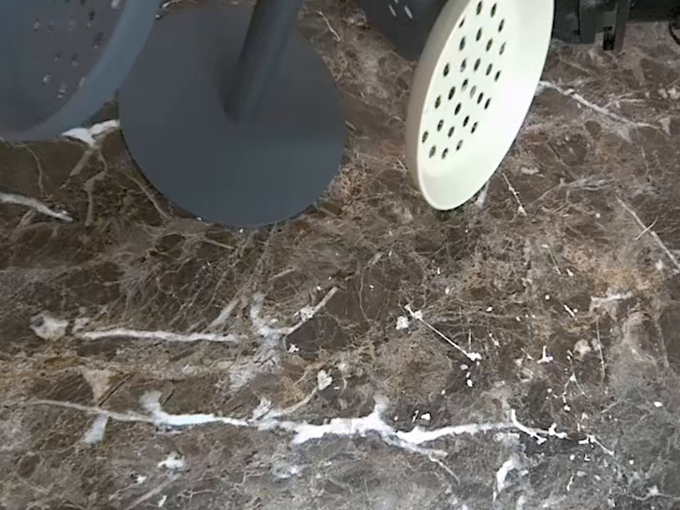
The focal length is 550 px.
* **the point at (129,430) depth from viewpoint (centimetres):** 29.3
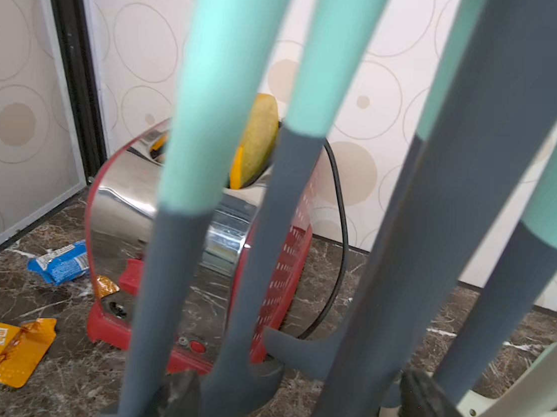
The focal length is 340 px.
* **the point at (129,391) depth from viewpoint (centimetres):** 8.9
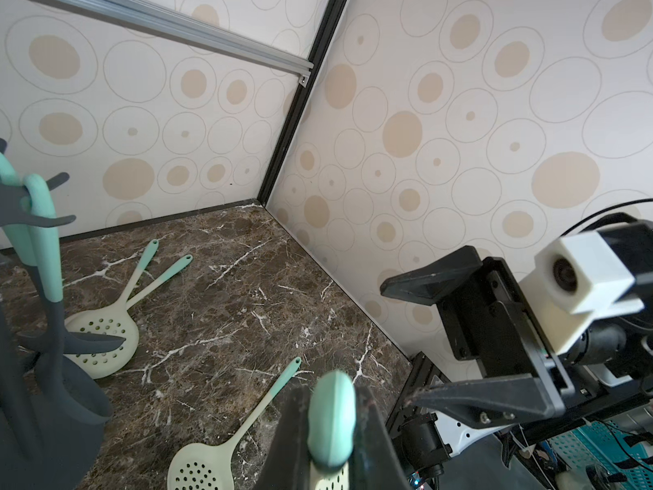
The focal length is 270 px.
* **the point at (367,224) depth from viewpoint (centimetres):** 82.7
